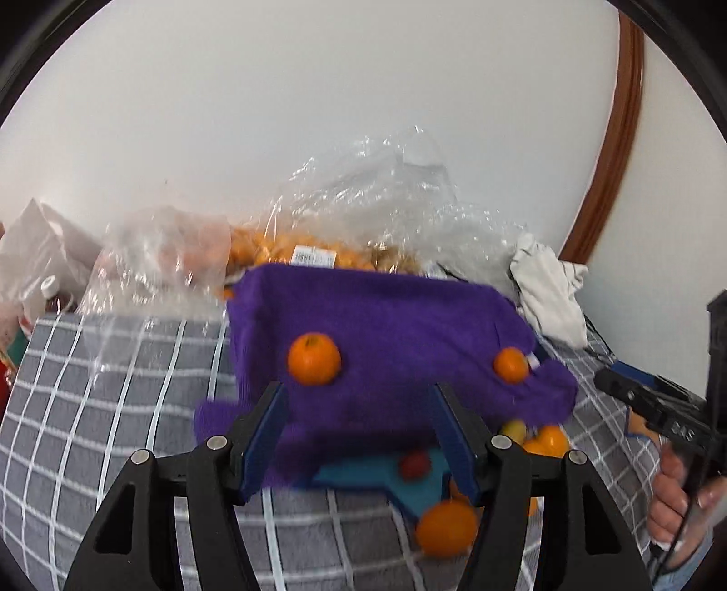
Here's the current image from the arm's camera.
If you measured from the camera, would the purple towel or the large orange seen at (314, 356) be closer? large orange
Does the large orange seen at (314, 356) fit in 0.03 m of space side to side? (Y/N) N
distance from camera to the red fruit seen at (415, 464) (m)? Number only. 0.172
